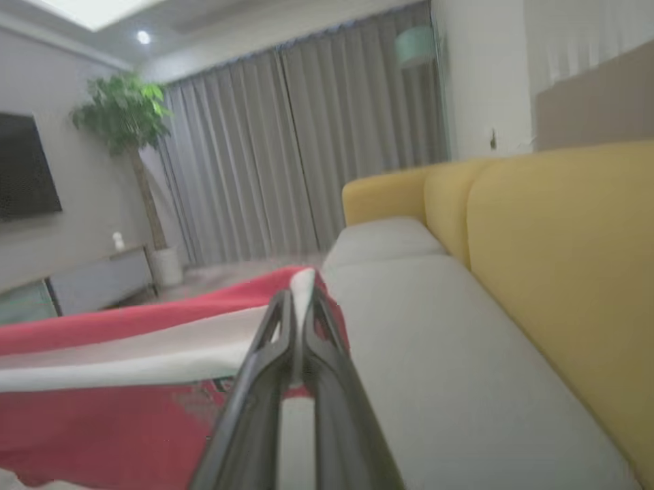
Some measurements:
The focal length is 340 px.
What distance separates pixel (263, 58) from the camera?
Answer: 11.1 feet
How much farther off is pixel (194, 188) than the yellow backrest at pixel (593, 272)?
Answer: 10.5 feet
Give me the range from the camera to the grey sofa seat at pixel (437, 354).
Answer: 2.0 feet
Is the camera more than 7.9 feet away from pixel (199, 224)?
Answer: yes
Compute the depth of pixel (135, 16) in camera coordinates.
Answer: 9.2 feet
Along the viewing direction, how far away is pixel (226, 209)?
Answer: 12.2 feet
